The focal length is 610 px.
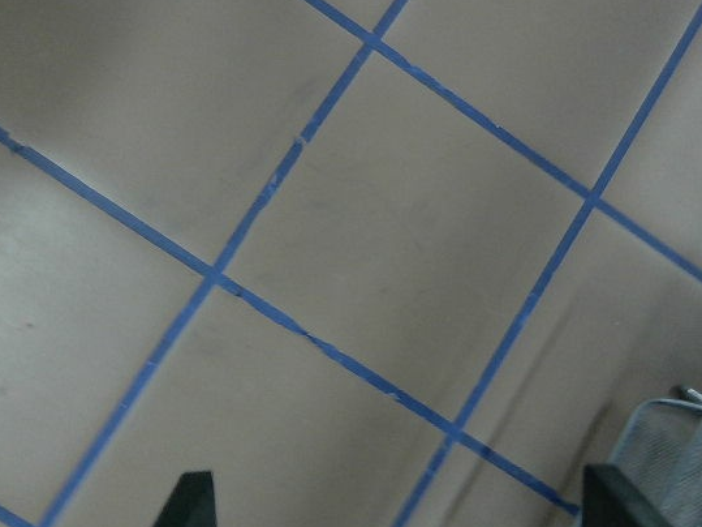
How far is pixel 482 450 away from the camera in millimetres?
514

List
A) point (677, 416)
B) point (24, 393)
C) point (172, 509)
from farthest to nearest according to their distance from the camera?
point (677, 416)
point (24, 393)
point (172, 509)

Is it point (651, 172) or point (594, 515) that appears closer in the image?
point (594, 515)

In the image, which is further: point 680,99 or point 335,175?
point 680,99

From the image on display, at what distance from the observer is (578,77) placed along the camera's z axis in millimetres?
540

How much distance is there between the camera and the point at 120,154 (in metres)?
0.49

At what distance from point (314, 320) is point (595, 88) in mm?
325

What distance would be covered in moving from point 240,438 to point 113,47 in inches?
13.08

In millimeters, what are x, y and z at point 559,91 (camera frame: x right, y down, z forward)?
(185, -152, 537)

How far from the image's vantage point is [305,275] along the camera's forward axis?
50.1 cm

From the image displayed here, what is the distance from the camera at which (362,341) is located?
505 millimetres

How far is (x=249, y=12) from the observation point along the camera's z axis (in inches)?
19.83

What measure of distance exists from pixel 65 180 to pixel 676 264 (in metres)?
0.53

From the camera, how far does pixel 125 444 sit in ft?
1.56

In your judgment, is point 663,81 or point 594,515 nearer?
point 594,515

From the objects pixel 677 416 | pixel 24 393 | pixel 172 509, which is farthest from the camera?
pixel 677 416

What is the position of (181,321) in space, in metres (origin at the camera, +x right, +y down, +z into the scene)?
(-0.136, 0.047, 0.487)

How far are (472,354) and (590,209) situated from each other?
0.17 m

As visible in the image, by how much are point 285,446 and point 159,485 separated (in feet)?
0.34

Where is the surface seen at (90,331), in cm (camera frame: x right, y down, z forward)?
(-20.6, 5.4, 47.7)

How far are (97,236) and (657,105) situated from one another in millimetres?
500

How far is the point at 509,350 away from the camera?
0.52 m

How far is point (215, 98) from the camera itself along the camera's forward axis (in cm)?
49.7
